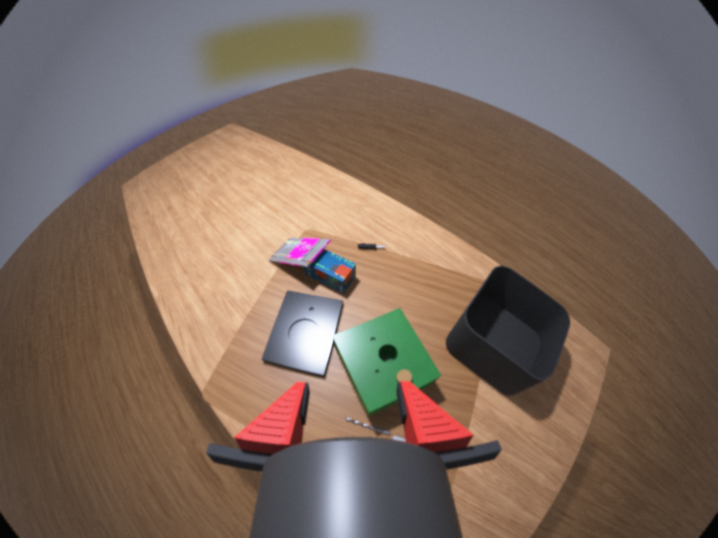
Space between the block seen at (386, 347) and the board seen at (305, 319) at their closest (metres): 0.005
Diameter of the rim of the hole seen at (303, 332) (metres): 0.049
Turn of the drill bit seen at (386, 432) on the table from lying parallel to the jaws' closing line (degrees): 22
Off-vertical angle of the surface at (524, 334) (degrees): 90
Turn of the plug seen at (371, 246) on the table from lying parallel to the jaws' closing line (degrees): 3
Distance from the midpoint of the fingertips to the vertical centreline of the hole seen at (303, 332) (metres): 0.157
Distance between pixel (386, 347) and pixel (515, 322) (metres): 0.244
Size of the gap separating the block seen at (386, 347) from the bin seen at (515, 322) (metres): 0.050
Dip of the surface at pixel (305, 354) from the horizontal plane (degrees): 0
